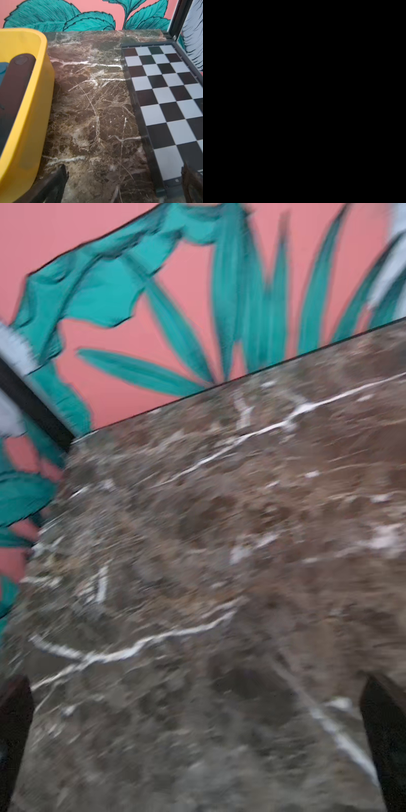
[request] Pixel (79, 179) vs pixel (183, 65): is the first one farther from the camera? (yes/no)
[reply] No.
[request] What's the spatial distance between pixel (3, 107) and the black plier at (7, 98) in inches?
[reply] 0.4 inches.
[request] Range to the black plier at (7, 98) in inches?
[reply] 5.7 inches.
